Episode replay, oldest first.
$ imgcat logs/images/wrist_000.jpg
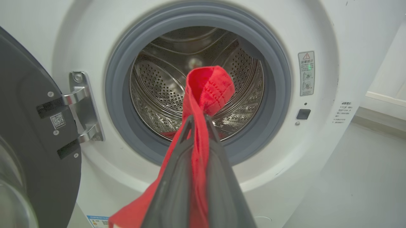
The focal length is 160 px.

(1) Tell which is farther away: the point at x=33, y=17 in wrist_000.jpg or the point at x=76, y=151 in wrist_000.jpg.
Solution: the point at x=76, y=151 in wrist_000.jpg
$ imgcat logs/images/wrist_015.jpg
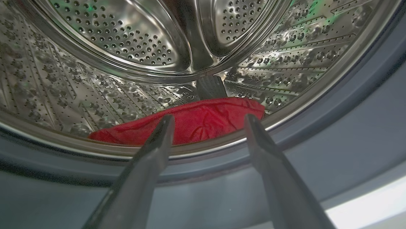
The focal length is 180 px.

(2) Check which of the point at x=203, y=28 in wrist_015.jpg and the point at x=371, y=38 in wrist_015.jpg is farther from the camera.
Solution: the point at x=203, y=28 in wrist_015.jpg
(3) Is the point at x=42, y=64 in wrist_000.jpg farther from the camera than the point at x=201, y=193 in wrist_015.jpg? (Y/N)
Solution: Y
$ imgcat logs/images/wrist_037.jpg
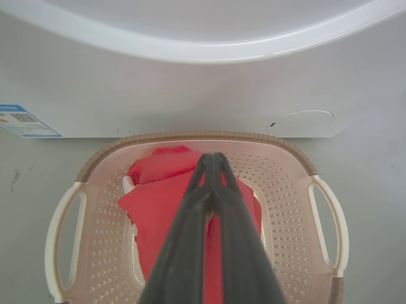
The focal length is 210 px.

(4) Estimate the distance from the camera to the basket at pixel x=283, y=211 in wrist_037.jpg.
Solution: about 331 mm
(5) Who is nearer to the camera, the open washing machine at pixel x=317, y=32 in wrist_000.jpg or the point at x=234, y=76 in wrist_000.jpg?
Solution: the open washing machine at pixel x=317, y=32 in wrist_000.jpg
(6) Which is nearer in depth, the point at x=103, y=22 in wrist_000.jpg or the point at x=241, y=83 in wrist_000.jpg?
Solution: the point at x=103, y=22 in wrist_000.jpg
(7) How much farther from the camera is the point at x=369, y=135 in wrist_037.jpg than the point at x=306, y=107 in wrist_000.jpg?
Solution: 180 mm
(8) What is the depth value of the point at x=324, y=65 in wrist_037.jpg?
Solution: about 227 mm
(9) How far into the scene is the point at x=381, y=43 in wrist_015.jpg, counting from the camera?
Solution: about 129 mm
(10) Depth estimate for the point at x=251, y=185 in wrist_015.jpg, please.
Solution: about 179 mm
